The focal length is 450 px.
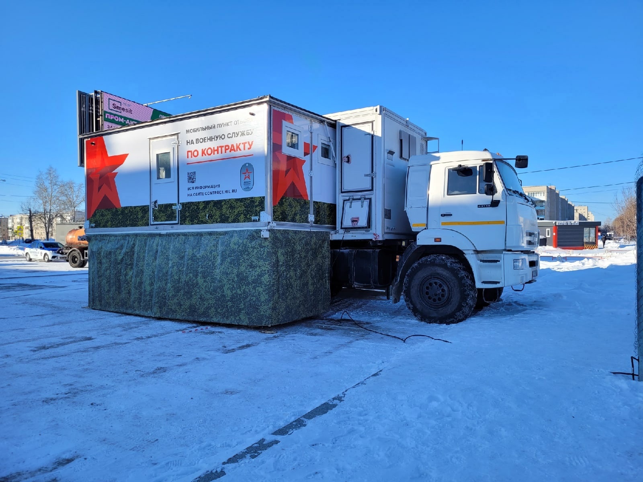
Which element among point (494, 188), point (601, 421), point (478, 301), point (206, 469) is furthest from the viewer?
point (478, 301)

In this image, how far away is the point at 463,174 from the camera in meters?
7.80

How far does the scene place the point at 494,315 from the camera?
8.59 m

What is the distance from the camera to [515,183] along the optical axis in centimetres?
816

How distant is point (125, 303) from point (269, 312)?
12.0ft

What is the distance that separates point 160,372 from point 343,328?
133 inches

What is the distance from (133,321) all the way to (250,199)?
3.46m

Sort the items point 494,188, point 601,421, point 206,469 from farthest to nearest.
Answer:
1. point 494,188
2. point 601,421
3. point 206,469

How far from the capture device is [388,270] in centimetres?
881

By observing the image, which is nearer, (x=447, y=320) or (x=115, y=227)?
(x=447, y=320)

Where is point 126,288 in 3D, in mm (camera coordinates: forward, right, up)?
(9188, -3944, -965)

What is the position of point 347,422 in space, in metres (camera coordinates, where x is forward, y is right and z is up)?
(3.64, 0.20, -1.46)

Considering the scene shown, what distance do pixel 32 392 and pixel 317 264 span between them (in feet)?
15.9

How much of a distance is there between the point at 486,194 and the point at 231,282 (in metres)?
4.51

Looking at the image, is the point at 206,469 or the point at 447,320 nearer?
the point at 206,469

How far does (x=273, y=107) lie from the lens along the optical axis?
7.43m

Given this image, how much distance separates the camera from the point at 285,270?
7.57 metres

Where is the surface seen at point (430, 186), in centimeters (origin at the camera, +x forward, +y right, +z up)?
(803, 192, 96)

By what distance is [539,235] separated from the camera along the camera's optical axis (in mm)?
8727

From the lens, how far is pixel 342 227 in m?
8.72

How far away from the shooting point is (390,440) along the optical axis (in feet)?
10.8

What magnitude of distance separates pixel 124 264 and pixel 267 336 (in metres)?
3.86
